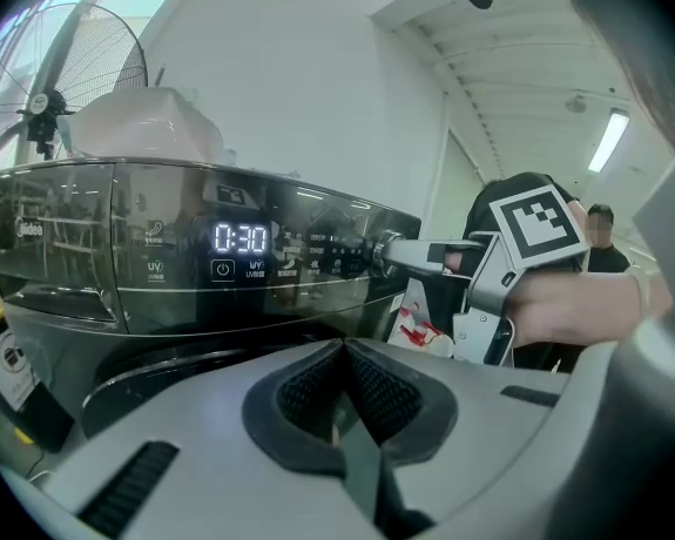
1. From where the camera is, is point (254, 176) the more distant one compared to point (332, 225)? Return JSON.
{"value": false}
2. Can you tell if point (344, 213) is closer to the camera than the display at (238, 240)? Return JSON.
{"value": false}
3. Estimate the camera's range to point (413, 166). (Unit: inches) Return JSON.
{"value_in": 50.5}
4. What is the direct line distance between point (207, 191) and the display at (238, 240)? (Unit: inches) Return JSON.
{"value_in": 1.6}
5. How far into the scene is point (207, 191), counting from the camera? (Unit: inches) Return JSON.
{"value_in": 3.9}
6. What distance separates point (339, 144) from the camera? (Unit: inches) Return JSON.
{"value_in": 34.2}
